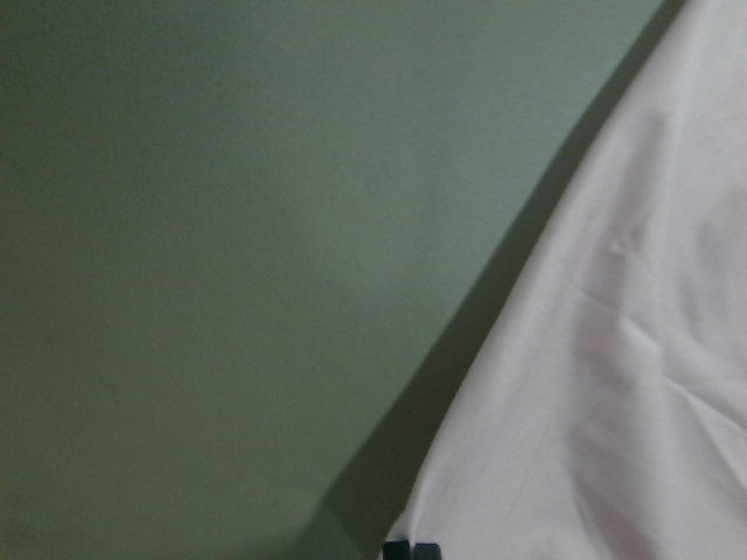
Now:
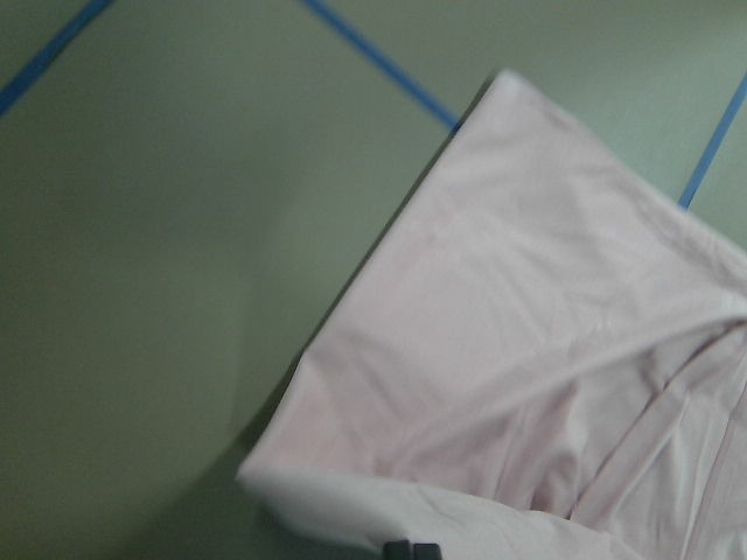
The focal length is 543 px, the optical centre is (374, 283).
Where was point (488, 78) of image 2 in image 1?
out of view
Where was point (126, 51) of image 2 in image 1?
out of view
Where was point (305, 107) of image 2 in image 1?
out of view
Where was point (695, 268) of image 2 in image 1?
out of view
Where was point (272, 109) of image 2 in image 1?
out of view
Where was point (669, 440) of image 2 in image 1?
out of view
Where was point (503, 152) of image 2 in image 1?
out of view
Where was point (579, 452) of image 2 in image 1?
out of view
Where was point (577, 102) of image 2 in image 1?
out of view
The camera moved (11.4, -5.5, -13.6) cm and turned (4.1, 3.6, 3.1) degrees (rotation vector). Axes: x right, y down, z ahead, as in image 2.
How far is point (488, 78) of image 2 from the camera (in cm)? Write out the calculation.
Same point in image 1: out of view, so can't triangulate
Depth ≈ 38.9 cm
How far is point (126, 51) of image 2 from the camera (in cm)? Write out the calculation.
Same point in image 1: out of view, so can't triangulate
Depth ≈ 32.7 cm
